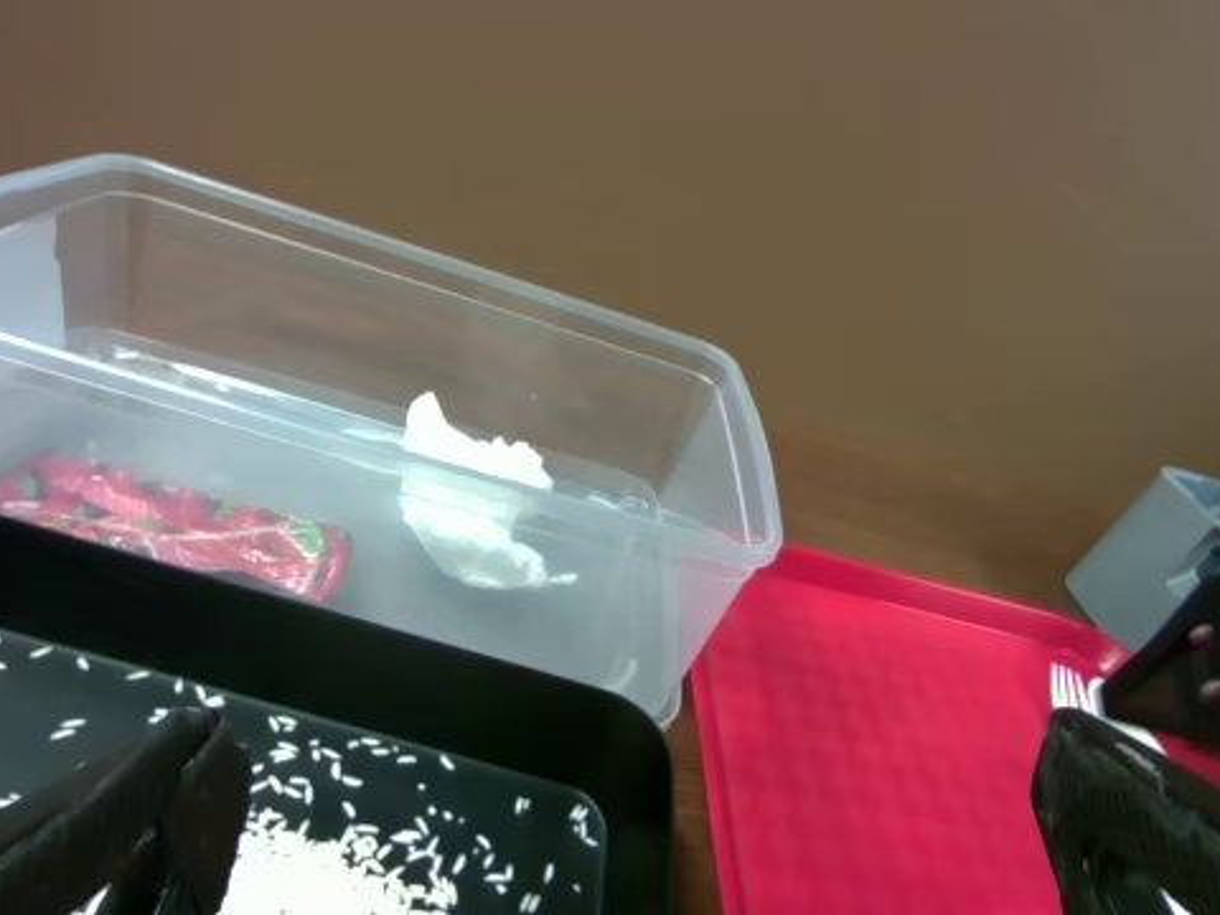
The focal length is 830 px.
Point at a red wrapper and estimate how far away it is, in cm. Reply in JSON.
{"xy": [67, 494], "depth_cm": 29.5}
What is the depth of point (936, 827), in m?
0.34
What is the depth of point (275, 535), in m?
0.32
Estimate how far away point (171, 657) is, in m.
0.28
